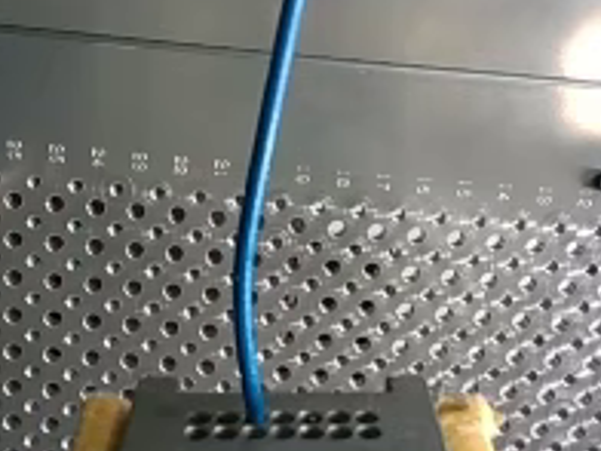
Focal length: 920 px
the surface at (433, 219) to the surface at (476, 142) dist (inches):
1.7
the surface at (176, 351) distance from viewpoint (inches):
18.6
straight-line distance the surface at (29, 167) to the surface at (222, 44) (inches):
4.3
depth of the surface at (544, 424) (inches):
19.3
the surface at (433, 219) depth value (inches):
18.2
